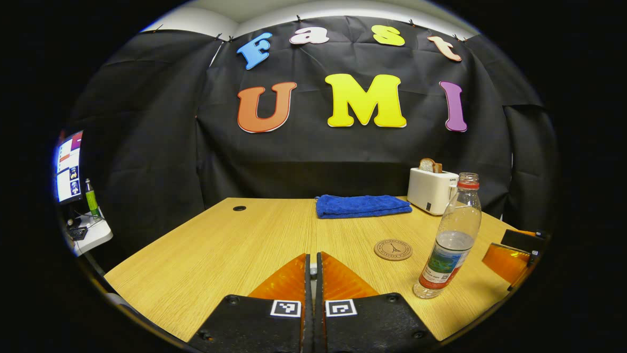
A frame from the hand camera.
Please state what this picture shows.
The picture shows a wide-angle view from a gripper over a wooden table holding several household items, with colourful letters on a black curtain behind it.
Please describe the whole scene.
A light wooden table stands before a black curtain decorated with large colourful letters. On the table are a folded blue cloth, a white toaster holding bread, a round brown disc and a clear plastic bottle with a red cap. A gripper with orange fingers and square black-and-white markers is visible at the bottom of the view.
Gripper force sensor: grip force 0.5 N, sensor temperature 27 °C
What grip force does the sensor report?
0.5 N
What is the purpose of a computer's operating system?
An operating system manages a computer's hardware and allows other programs to run on it.
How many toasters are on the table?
There is one toaster on the table.
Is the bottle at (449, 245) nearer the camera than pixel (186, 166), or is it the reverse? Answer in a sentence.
The bottle at (449, 245) is closest.
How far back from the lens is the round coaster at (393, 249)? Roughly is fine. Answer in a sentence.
The camera is 312 millimetres from the round coaster at (393, 249).
